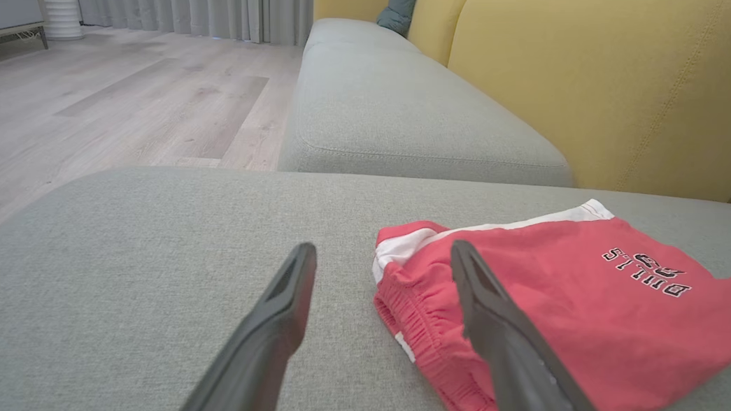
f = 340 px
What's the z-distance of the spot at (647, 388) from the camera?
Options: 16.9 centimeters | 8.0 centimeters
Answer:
16.9 centimeters
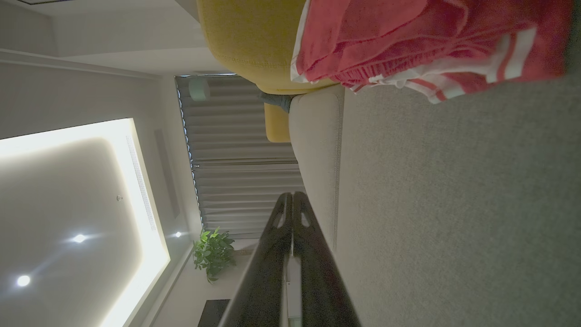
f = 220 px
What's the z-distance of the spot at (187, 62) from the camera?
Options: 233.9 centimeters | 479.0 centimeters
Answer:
233.9 centimeters
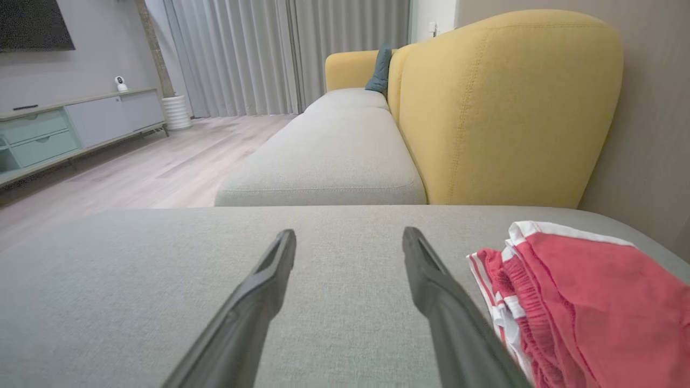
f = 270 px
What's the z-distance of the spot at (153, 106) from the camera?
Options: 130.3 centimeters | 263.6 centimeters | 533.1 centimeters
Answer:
263.6 centimeters
